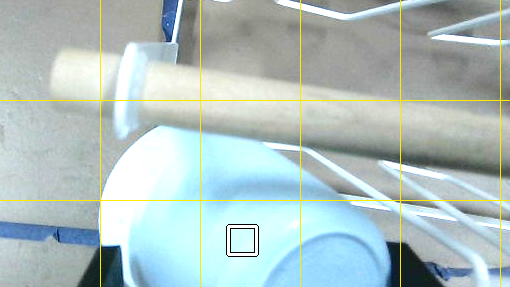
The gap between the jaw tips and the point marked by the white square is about 2.2 inches.
